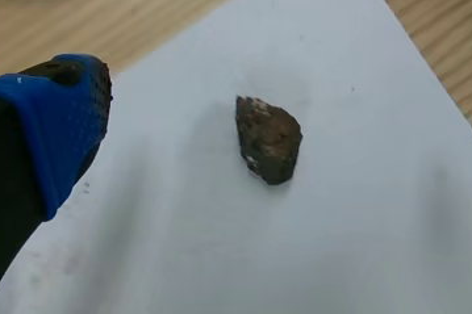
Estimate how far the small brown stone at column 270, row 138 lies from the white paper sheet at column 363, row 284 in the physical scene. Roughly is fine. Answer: approximately 6 centimeters
